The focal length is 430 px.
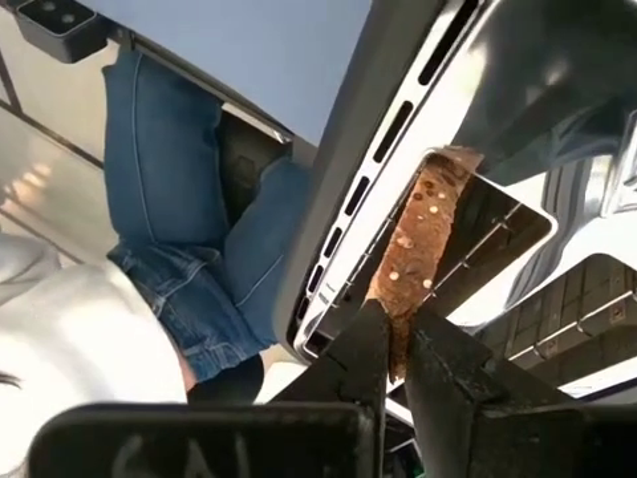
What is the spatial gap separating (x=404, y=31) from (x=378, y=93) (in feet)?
0.052

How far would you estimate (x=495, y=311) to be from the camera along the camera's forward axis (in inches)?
4.82

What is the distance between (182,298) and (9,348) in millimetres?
240

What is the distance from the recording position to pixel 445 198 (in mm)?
106

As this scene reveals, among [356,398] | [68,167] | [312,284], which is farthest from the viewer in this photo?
[68,167]

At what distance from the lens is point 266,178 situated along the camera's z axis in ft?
2.205

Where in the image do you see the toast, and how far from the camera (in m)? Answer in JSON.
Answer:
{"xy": [417, 239], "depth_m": 0.107}

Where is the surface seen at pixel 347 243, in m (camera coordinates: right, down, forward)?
(0.009, 0.001, 0.133)

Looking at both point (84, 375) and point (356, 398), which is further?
point (84, 375)

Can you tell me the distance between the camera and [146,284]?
29.49 inches

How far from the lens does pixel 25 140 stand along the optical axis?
2.499 m

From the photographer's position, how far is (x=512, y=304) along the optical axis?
11.8 centimetres

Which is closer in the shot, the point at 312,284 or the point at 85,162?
the point at 312,284

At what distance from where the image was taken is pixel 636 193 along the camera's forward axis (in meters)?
0.079

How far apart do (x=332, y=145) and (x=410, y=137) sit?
28 mm

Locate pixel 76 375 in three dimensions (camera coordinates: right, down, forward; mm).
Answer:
(-331, 187, 607)

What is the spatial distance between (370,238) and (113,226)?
78.0 cm

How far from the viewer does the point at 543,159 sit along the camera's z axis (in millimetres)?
84
